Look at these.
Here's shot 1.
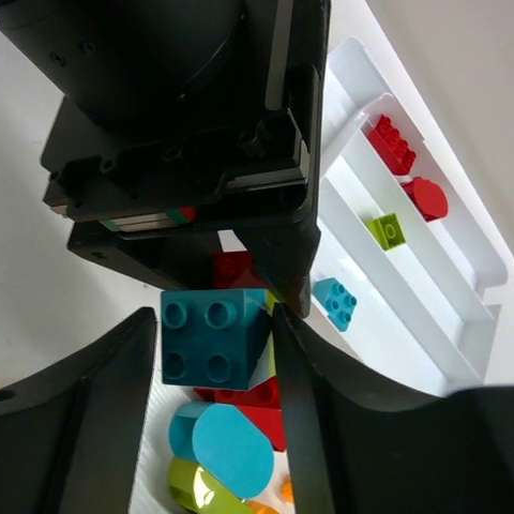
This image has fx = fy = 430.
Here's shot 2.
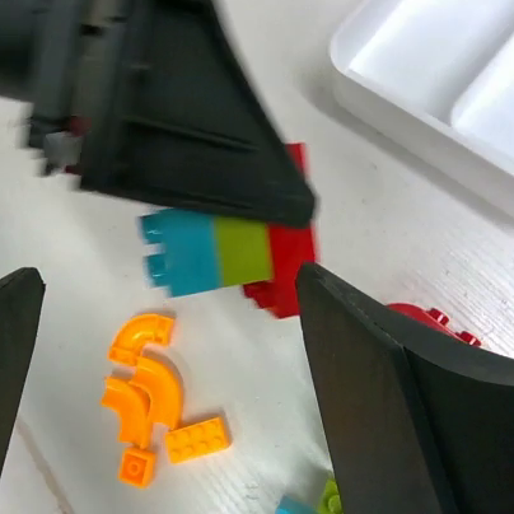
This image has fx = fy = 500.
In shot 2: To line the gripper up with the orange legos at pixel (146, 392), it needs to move 0.016 metres left.
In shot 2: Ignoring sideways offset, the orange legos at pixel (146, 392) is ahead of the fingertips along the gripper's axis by 0.022 metres.
